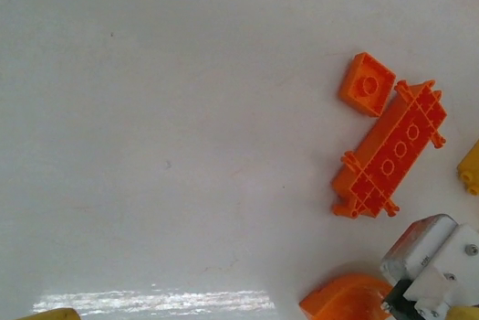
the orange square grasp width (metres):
0.035
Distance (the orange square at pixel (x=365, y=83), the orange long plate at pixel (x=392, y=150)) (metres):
0.049
